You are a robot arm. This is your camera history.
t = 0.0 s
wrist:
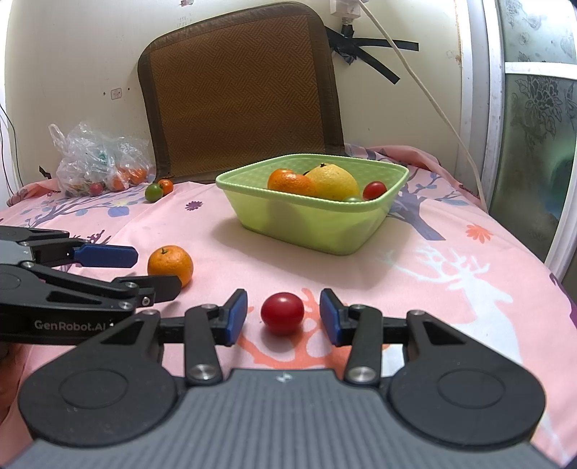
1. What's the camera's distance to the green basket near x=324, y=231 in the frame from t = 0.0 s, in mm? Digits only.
212
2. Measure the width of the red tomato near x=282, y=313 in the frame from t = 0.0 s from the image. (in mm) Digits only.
26
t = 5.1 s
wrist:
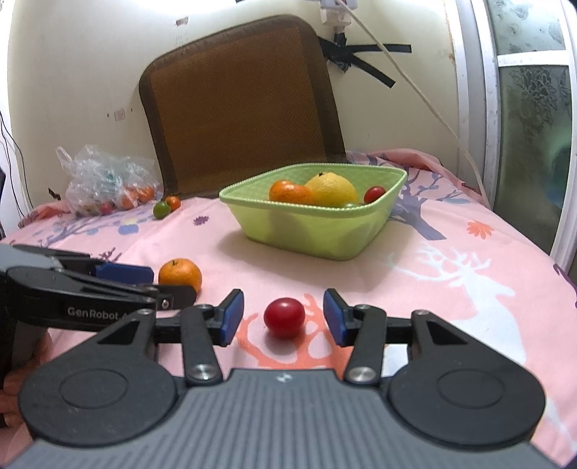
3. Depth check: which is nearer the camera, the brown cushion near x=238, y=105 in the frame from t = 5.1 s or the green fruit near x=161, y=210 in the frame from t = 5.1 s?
green fruit
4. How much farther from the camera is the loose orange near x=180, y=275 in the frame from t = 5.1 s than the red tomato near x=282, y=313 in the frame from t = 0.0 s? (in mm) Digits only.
49
